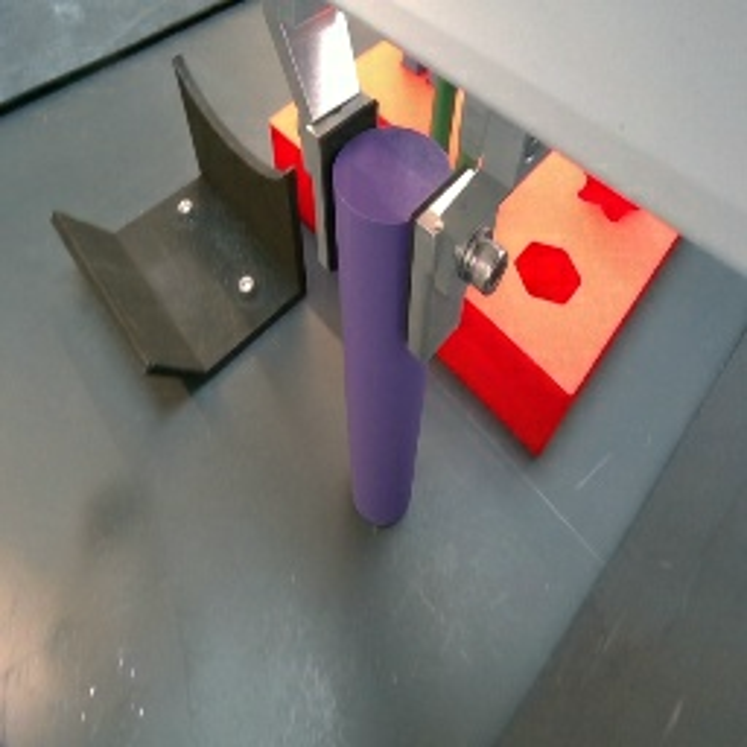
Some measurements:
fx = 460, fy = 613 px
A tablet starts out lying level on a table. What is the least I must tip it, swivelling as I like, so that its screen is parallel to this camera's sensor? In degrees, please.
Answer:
34 degrees
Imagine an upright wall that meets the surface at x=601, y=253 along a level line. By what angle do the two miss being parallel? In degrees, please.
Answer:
90 degrees
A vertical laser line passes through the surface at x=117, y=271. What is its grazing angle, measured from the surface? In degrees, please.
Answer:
40 degrees
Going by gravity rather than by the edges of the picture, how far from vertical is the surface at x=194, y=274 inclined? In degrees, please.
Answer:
90 degrees
